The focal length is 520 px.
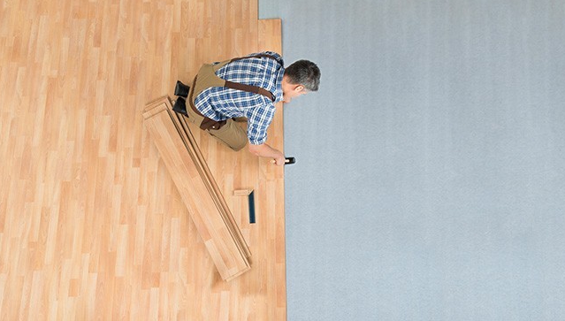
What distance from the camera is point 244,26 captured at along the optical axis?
3.23 meters

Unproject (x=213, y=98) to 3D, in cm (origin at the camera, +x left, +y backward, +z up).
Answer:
(34, -258, 30)

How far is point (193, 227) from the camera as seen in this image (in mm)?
2939

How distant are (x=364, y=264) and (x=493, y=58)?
1.42 meters

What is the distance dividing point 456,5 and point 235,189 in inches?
67.7

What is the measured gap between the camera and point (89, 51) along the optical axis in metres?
3.23

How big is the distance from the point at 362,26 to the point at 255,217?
131 centimetres

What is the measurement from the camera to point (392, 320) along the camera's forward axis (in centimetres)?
276

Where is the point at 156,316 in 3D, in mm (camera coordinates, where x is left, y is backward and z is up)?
(676, -2808, -833)

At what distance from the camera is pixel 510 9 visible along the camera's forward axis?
3.12 meters

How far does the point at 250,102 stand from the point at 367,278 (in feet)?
3.76

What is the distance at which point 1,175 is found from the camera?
302 centimetres

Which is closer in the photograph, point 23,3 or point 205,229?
point 205,229

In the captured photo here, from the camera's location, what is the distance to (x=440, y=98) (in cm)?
302

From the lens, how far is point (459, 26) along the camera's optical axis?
10.2 feet

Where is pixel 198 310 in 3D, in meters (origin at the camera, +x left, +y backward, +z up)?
(0.45, -2.81, -0.81)

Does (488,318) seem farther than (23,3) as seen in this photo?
No

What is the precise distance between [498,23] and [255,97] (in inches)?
64.5

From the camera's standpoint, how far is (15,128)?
10.2ft

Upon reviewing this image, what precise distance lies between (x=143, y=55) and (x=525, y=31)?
7.50ft
